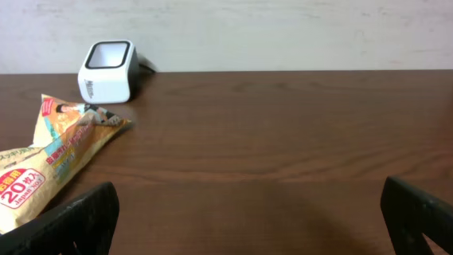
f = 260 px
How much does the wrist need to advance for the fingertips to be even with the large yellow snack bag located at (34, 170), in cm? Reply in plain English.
The approach depth from the fingertips to the large yellow snack bag located at (34, 170) is about 14.2 cm.
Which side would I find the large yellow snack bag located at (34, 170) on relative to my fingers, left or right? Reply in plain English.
The large yellow snack bag located at (34, 170) lies to the gripper's left.
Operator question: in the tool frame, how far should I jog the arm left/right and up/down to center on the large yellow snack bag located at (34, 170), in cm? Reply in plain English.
The alignment correction needed for the large yellow snack bag located at (34, 170) in the gripper's frame is 21.9 cm left and 9.5 cm down.
